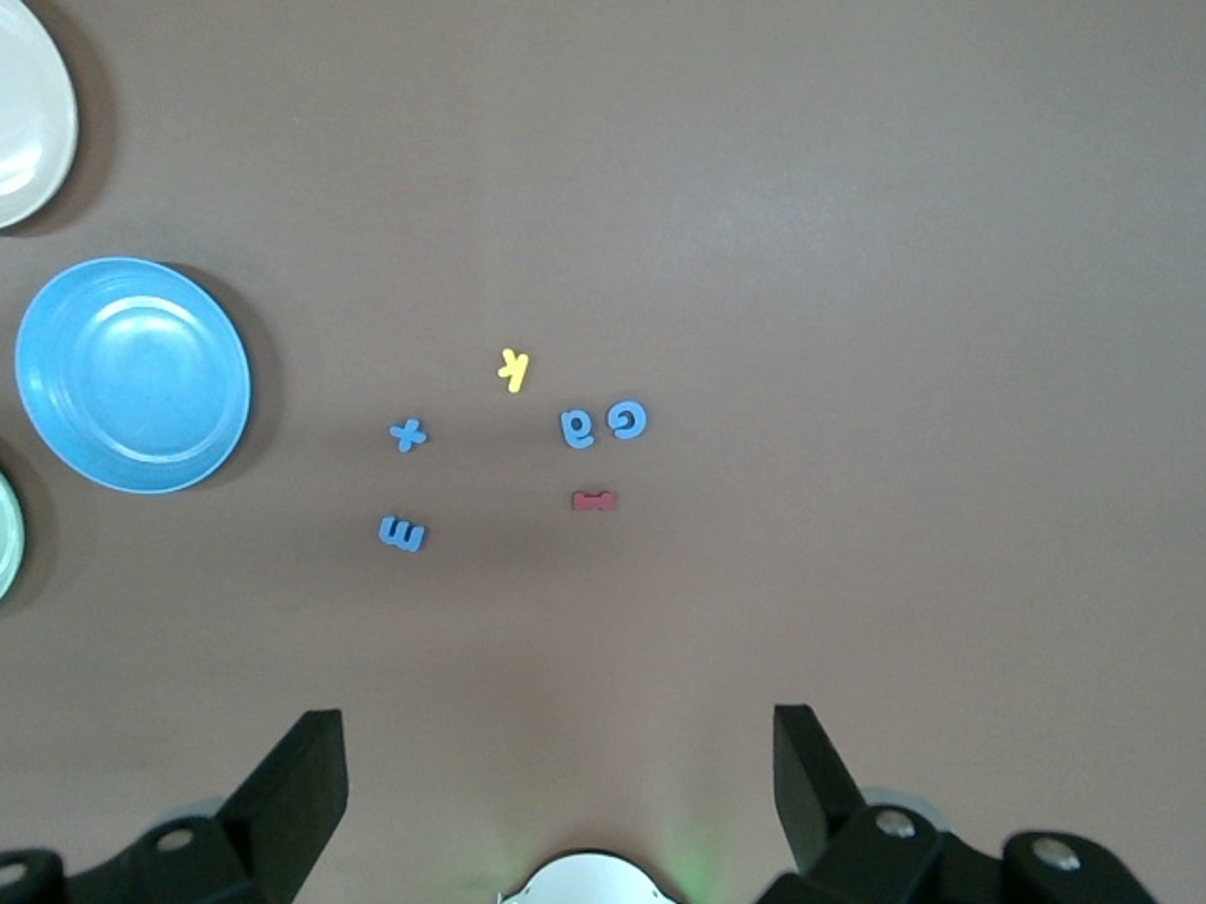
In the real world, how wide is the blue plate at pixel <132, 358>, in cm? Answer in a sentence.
Measured across, the blue plate at pixel <132, 358> comes to 19.7 centimeters.

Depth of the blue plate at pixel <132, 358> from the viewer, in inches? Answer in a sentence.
Measured from the camera, the blue plate at pixel <132, 358> is 24.5 inches away.

